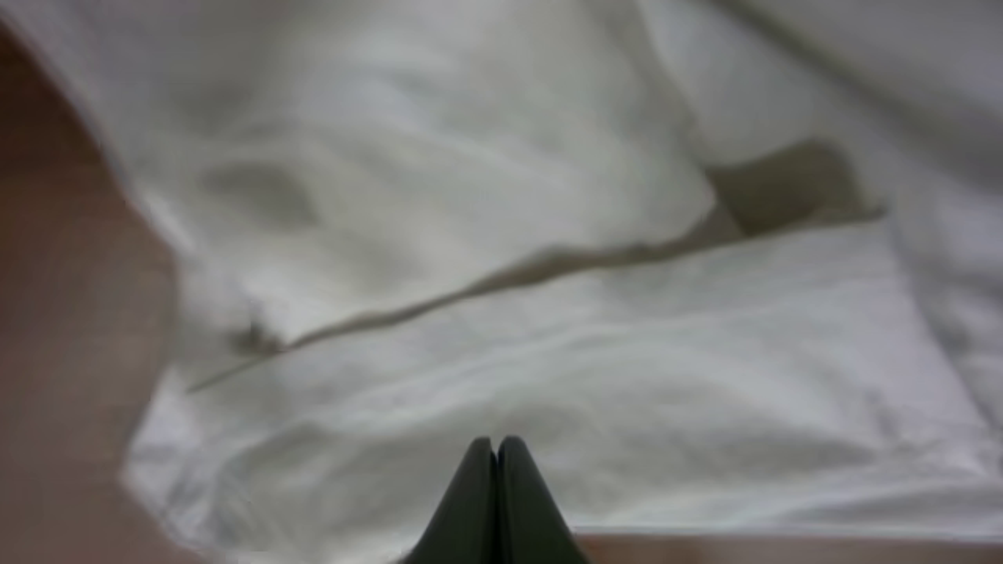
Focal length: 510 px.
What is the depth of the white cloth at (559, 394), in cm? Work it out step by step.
Physical size ≈ 24.0 cm
Opposite edges: (153, 409), (957, 380)
Size in the image = √((957 − 153)² + (409 − 380)²) = 805 px
Depth = focal length × physical size ÷ size in the image = 510 × 24.0 ÷ 805 = 15.2 cm
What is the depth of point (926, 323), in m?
0.13
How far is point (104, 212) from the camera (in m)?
0.12
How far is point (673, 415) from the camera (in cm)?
15.5
